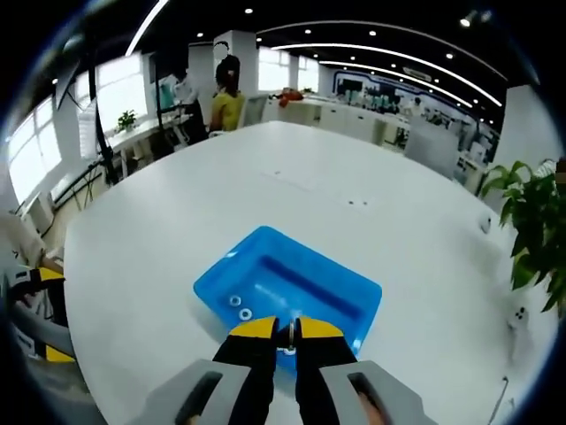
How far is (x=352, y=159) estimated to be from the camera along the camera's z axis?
0.562 meters

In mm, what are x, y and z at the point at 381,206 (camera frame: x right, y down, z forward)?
(212, -43, 372)

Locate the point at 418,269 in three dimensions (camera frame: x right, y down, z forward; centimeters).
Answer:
(22.2, 7.2, 24.8)

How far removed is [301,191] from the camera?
39.4 centimetres

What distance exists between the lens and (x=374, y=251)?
27.9 cm

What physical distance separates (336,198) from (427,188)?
1.232 feet

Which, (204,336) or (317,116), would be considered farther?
(317,116)

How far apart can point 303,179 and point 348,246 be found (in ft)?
0.715

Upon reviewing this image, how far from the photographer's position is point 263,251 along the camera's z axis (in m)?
0.248

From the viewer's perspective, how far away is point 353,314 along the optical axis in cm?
19.7

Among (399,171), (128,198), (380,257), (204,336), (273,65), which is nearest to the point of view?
(204,336)

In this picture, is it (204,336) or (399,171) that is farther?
(399,171)

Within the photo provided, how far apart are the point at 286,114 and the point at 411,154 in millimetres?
2102

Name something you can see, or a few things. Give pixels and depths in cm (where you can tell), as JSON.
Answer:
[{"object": "blue container", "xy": [309, 283], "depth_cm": 22.7}, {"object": "white worktop", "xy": [159, 212], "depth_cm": 33.0}, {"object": "tweezers", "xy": [291, 333]}]

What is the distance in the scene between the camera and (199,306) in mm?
200

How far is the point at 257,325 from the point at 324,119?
271.0 centimetres

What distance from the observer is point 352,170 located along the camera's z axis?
49.6cm

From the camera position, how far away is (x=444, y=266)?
9.80 inches
